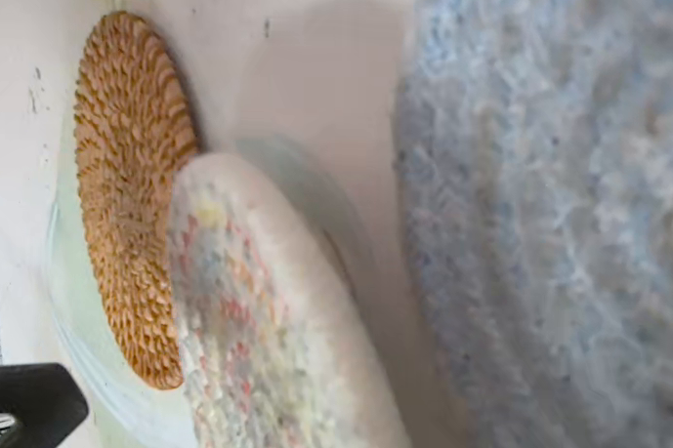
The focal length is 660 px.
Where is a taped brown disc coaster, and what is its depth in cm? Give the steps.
Location: (139, 141)
Endpoints: (136, 16), (136, 372)
Size in the image = 372 − 16 = 356 px
Real size ≈ 10.6 cm
Depth = focal length × real size ÷ size in the image = 660 × 10.6 ÷ 356 = 19.7 cm
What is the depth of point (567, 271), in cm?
8.3
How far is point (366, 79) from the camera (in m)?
0.116
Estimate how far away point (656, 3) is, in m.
0.069
